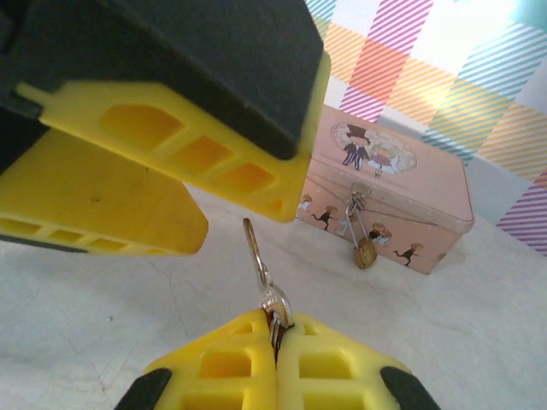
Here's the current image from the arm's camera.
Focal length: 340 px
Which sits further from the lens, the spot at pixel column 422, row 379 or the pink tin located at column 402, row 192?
The pink tin located at column 402, row 192
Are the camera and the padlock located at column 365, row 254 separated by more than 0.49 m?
Nope
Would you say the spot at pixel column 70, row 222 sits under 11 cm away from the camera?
Yep
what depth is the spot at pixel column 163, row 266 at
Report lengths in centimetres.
31.9 cm
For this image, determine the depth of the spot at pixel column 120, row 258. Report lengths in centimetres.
31.5 cm
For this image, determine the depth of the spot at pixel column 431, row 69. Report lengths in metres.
0.541 m
